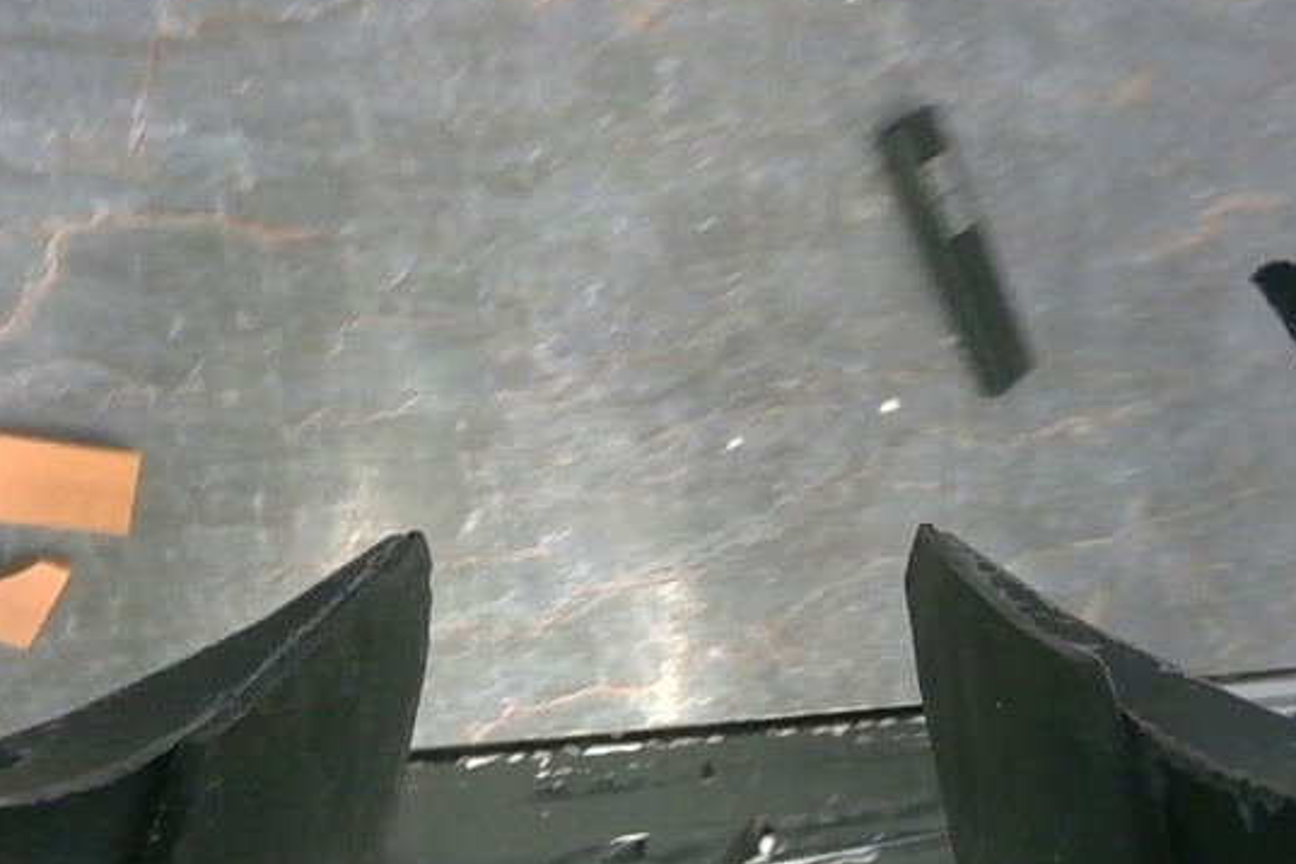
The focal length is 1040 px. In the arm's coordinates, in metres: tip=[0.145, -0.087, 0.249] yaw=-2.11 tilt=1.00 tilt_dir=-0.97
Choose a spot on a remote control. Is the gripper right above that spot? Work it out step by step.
Remote control: at (956, 247)
Going straight down, the gripper lands at: (279, 485)
Offset right in the picture ≈ 0.338 m
Offset up in the picture ≈ 0.115 m
Picture right, in the arm's axes = (cos(yaw), sin(yaw)) = (cos(-2.11), sin(-2.11)) = (-0.513, -0.858)
Picture up, in the arm's axes = (-sin(yaw), cos(yaw)) = (0.858, -0.513)
Move = offset right × picture right + offset up × picture up = 0.338 × (-0.513, -0.858) + 0.115 × (0.858, -0.513) = (-0.075, -0.349) m
Goal = tip + move = (0.145, -0.087) + (-0.075, -0.349) = (0.070, -0.436) m
Distance to move = √((-0.075)² + (-0.349)²) = 0.357 m
Lined up (within 0.02 m)? 0.357 ≥ 0.02, so no
